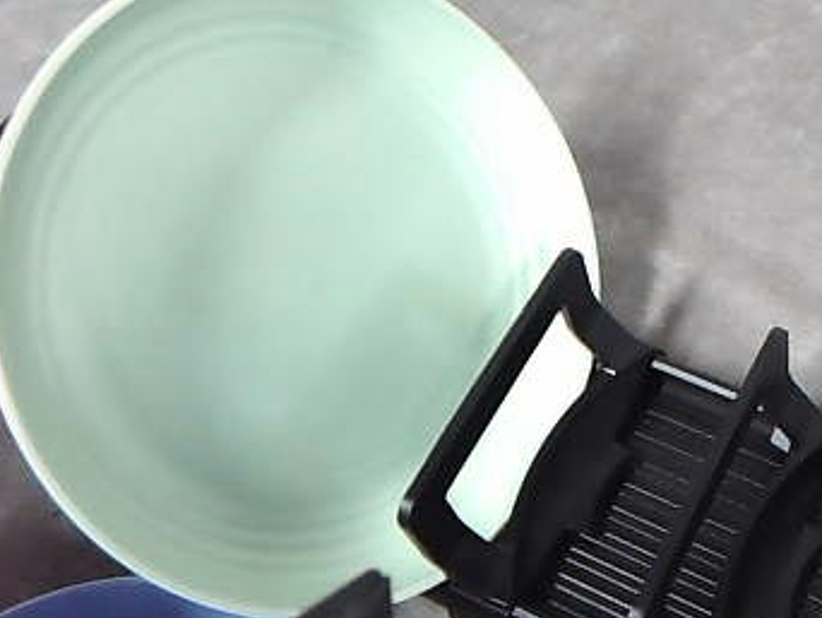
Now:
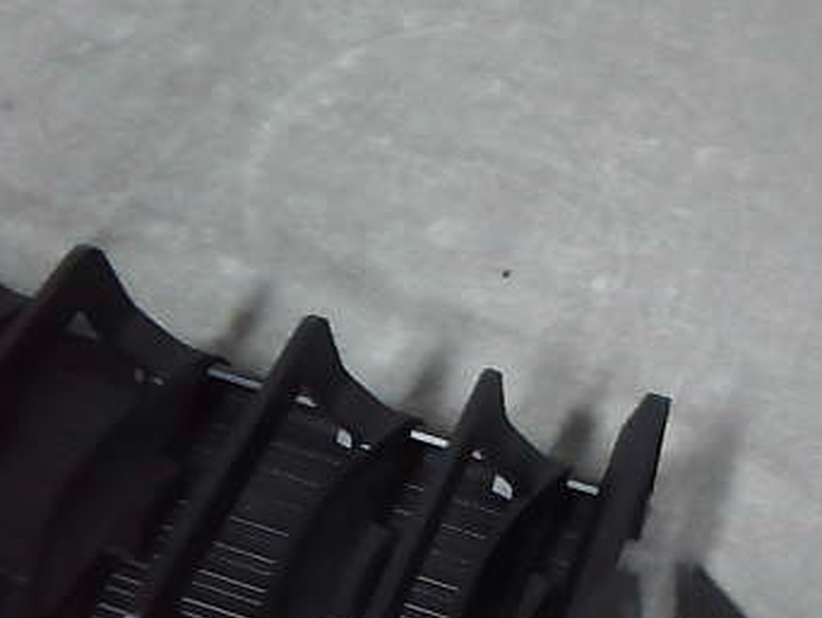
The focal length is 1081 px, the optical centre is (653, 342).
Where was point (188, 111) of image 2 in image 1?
[615, 102]
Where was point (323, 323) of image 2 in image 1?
[783, 335]
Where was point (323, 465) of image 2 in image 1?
[763, 465]
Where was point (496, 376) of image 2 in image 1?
out of view
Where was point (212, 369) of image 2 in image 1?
[655, 361]
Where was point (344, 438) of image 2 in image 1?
[780, 440]
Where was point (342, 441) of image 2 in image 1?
[778, 442]
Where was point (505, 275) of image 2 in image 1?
out of view
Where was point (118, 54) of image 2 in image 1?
[551, 45]
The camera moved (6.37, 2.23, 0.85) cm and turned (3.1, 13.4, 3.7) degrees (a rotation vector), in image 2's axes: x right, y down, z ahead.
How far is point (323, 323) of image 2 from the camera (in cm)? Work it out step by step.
Same point in image 1: (783, 335)
Lens distortion: small
Without the rotation = (783, 335) rotated by (-3.1, -13.4, -3.7) degrees = (530, 394)
Parallax in x = 530 - 323 = 207 px
Pixels from centre = 530 - 653 = -123 px
Depth = (focal length * move right - pixels from centre * move ahead) / parallax = (1081 * 6.37 - (-123) * 0.85) / 207 = (6885.97 - (-104.55)) / 207 = 6990.52 / 207 = 33.8 cm
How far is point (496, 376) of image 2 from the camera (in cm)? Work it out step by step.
Same point in image 1: out of view, so can't triangulate
Depth: about 32.7 cm
